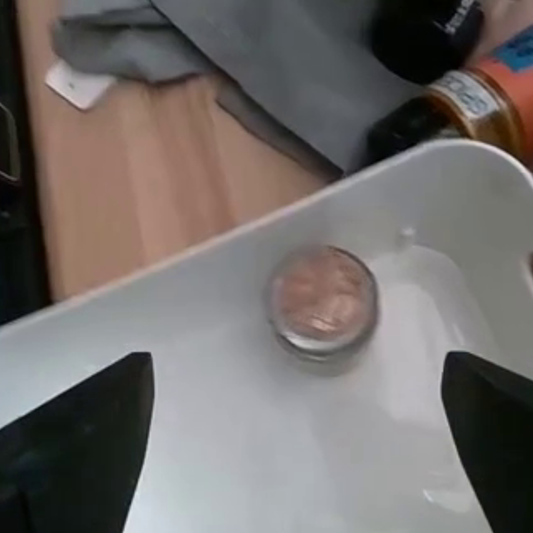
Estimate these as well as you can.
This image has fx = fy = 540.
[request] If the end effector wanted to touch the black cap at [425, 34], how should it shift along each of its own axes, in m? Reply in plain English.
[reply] 0.064 m to the right, 0.076 m up and 0.156 m forward, relative to the hand.
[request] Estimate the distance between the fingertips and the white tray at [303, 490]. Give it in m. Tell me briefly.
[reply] Looks like 0.134 m.
